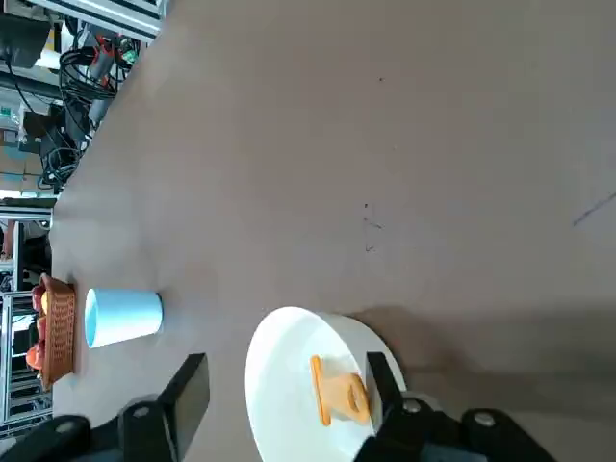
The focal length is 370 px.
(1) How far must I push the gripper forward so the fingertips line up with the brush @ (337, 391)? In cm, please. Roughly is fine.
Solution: 7 cm.
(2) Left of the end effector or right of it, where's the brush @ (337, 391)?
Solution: Right.
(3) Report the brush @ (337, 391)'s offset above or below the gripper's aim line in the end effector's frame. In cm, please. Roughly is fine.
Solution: Down: 5 cm.
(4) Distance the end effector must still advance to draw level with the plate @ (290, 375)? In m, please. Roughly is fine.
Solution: 0.11 m.
